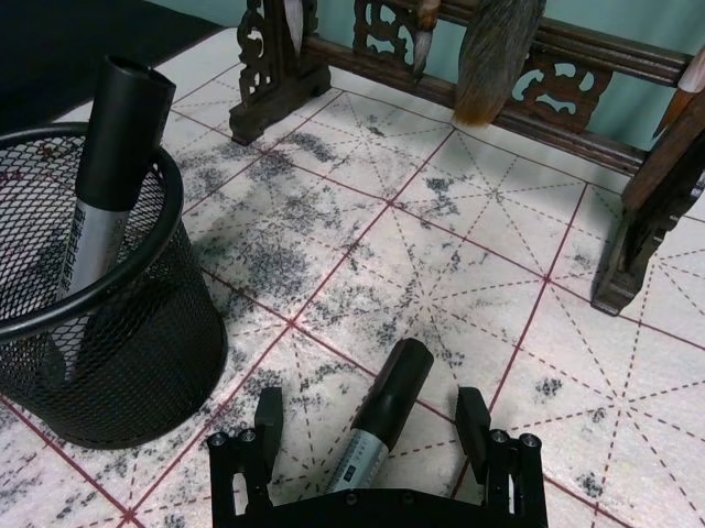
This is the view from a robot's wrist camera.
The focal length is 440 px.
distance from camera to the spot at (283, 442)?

Approx. 18.0 cm

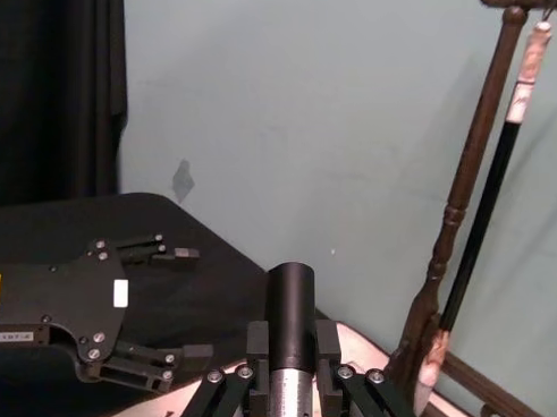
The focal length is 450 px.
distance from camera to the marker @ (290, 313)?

Approx. 16.3 cm

